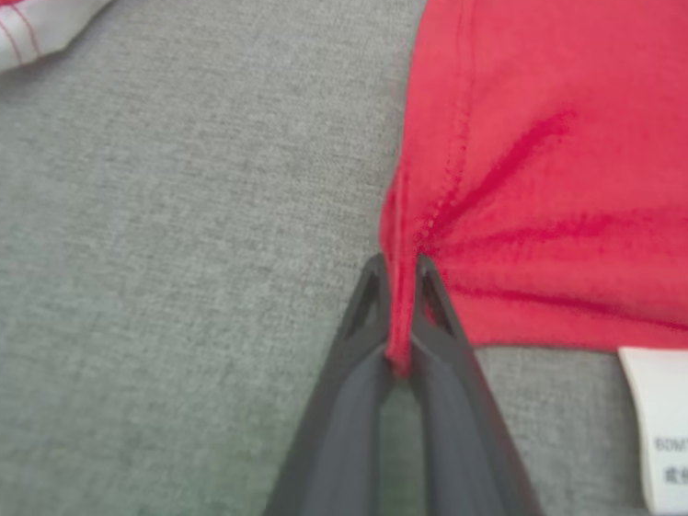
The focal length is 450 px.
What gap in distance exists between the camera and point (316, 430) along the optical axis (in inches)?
2.55

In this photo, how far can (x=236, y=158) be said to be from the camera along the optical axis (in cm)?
12.1

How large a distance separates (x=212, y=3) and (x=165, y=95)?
1.89 inches

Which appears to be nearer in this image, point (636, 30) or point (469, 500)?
point (469, 500)

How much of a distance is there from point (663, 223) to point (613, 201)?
1.3cm

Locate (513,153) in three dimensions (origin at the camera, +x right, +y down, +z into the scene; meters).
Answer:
(0.044, -0.028, 0.112)

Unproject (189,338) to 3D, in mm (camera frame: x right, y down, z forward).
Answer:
(-32, 16, 99)

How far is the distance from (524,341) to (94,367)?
0.292 feet

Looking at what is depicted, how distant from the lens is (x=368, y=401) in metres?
0.069

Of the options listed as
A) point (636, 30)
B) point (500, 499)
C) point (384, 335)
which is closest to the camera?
point (500, 499)

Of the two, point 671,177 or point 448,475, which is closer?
point 448,475

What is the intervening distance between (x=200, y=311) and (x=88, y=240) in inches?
1.34

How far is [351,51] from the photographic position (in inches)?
5.50

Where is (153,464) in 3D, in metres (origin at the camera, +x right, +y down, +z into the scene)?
(-0.035, 0.038, 0.089)

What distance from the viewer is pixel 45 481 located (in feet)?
0.293

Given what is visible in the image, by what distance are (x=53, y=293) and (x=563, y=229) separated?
0.382ft

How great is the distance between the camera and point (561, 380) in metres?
0.090

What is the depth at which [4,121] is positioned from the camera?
13.3 centimetres

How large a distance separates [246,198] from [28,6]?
0.085 metres

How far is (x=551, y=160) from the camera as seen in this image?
0.370ft

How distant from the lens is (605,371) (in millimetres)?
90

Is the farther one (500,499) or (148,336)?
(148,336)

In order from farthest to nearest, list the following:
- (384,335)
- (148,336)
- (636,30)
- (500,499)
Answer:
1. (636,30)
2. (148,336)
3. (384,335)
4. (500,499)
